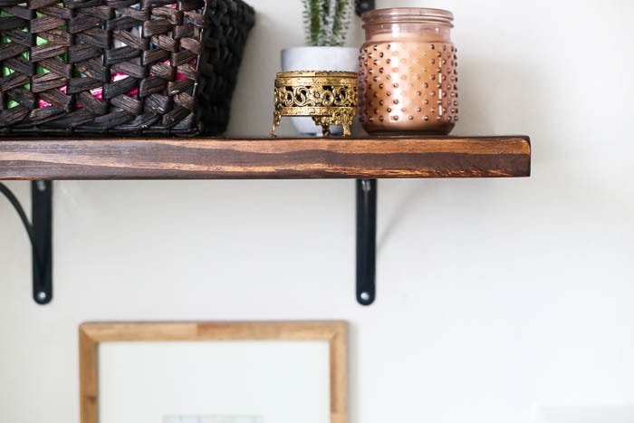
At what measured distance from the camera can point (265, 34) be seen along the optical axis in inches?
30.5

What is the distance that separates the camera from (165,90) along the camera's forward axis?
61cm

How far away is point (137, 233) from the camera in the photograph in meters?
0.79

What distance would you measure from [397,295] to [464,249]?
9 centimetres

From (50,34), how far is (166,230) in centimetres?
26

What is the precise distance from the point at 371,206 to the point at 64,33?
0.36 meters

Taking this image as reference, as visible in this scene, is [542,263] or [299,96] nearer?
[299,96]

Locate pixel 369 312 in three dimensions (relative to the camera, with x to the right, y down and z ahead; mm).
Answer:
(59, 112, 799)

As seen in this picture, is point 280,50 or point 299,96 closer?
point 299,96

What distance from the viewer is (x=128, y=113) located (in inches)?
24.2

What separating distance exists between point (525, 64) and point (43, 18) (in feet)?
1.62

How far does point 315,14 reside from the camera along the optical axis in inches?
27.1

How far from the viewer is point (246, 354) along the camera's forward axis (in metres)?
0.79

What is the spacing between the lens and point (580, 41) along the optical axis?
0.78m

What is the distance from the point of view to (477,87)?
782mm

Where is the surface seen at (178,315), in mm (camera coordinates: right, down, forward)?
(-154, 116, 798)

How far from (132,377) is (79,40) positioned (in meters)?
0.38

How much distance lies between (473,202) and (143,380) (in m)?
0.42

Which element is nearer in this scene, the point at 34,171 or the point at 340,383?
the point at 34,171

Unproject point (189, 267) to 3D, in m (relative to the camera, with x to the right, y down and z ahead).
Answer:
(-0.14, 0.06, 0.80)

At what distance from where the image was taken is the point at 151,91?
24.0 inches
